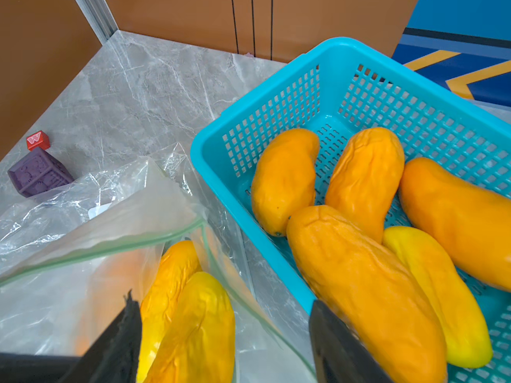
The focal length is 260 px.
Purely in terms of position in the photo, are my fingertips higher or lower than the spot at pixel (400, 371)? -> The fingertips are higher in the photo.
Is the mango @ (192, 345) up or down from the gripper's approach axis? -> To aim directly at the mango @ (192, 345), the end effector must shift, in its own frame, down.
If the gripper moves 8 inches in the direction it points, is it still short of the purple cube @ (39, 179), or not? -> yes
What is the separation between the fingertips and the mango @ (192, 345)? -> It's 9.8 centimeters.
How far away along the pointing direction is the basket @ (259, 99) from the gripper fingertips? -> About 25.5 centimeters, forward only.
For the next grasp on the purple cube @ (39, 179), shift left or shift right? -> The purple cube @ (39, 179)? left.
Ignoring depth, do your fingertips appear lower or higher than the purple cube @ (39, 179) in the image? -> In the image, the fingertips appear lower than the purple cube @ (39, 179).
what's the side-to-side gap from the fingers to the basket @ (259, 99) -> From here, 3.9 centimeters to the right.
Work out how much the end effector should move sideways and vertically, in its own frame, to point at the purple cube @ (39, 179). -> The gripper should go 27.4 centimeters to the left and 9.8 centimeters down.
